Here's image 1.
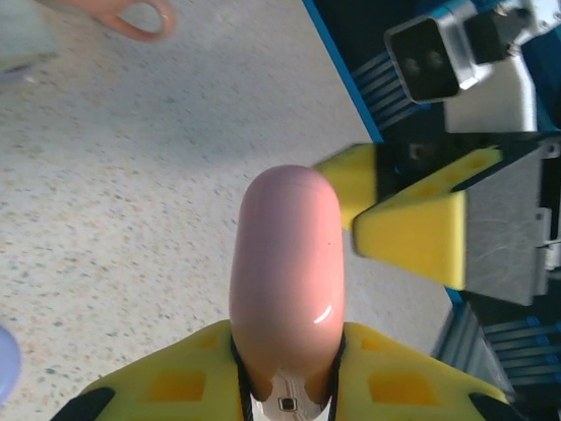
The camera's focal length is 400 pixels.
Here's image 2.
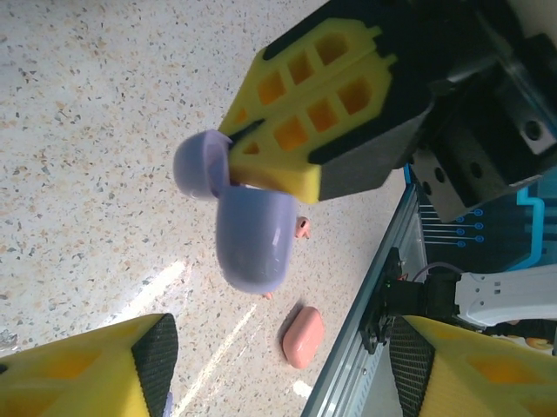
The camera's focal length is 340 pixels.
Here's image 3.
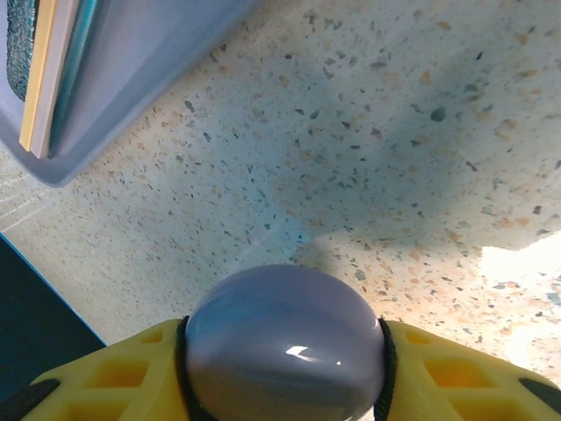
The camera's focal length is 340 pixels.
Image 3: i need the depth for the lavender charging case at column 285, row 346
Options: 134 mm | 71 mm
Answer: 71 mm
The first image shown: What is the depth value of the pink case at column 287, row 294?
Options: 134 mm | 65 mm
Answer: 65 mm
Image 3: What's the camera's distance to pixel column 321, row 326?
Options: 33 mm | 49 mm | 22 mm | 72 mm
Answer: 72 mm
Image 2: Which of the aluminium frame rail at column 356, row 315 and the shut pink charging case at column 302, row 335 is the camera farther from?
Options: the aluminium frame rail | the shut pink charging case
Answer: the aluminium frame rail
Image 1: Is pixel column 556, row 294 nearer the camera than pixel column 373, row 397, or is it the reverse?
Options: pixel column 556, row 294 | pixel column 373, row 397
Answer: pixel column 373, row 397
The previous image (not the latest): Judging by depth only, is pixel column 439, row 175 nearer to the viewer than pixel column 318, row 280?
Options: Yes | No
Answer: Yes
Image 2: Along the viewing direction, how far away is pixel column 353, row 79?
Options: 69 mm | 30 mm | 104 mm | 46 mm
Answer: 104 mm
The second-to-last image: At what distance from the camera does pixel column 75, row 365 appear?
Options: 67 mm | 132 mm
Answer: 67 mm
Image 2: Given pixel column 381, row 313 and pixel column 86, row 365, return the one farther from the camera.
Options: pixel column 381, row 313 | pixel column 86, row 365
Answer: pixel column 381, row 313
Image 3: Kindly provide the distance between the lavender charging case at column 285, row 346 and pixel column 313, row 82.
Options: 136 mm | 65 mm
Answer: 65 mm
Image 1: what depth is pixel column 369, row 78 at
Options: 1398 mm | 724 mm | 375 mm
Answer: 724 mm
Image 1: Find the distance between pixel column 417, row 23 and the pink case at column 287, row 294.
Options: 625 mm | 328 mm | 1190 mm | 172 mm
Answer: 172 mm
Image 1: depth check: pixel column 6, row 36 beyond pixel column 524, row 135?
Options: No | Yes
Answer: Yes
